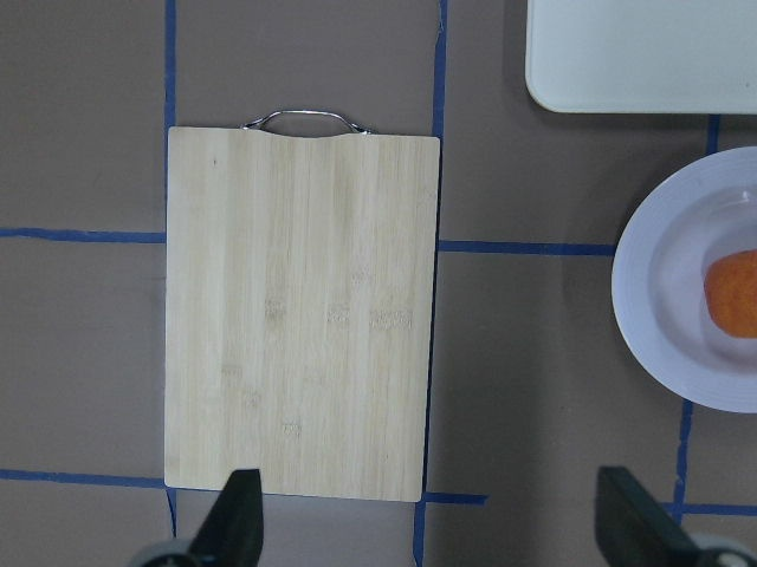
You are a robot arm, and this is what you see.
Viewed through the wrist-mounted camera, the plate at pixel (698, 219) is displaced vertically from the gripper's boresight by 7.9cm up.
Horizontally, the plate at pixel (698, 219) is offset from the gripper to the right.
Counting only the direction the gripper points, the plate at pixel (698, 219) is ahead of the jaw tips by 31.6cm.
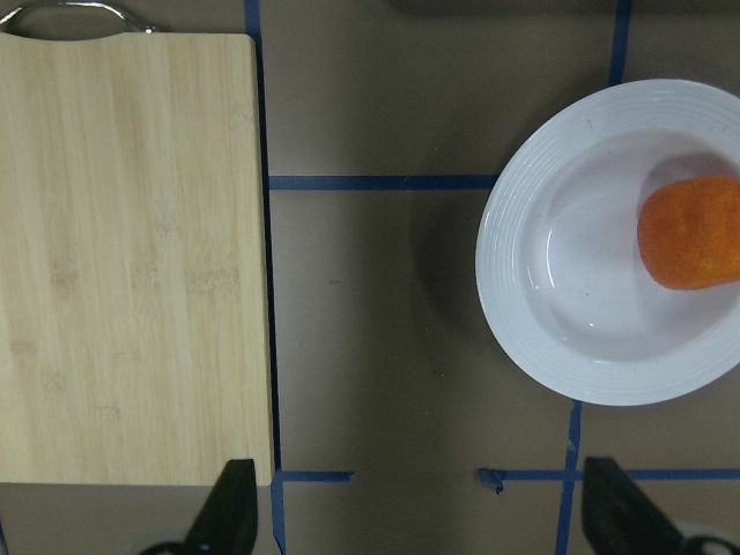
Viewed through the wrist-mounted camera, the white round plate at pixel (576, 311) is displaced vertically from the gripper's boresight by 0.8cm up.
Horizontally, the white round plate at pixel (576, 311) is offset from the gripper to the right.
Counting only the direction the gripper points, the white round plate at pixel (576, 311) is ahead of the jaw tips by 23.5cm.
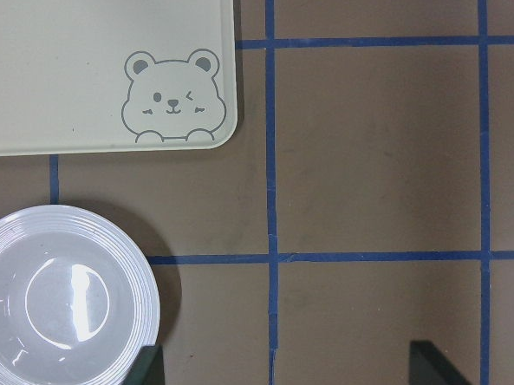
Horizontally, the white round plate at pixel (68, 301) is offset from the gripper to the left.
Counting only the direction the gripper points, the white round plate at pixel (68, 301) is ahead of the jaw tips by 28.2cm.
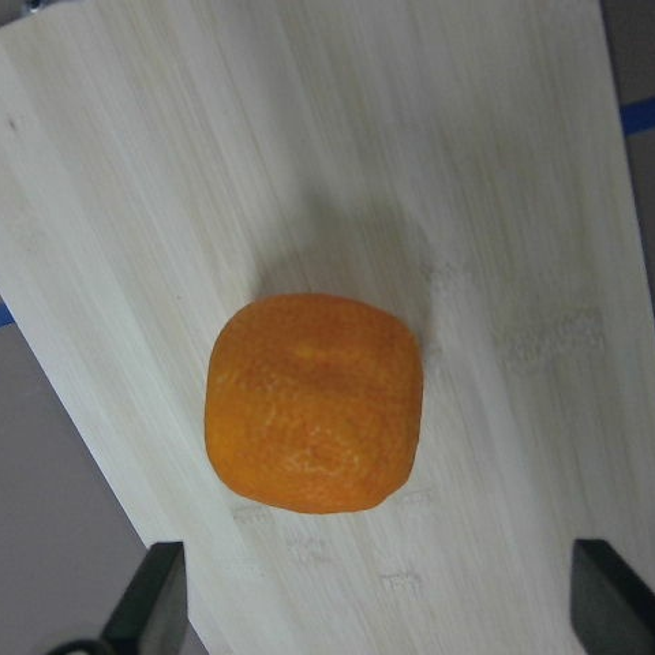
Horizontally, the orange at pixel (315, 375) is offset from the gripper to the left.
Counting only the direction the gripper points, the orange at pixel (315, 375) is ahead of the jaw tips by 2.7cm.
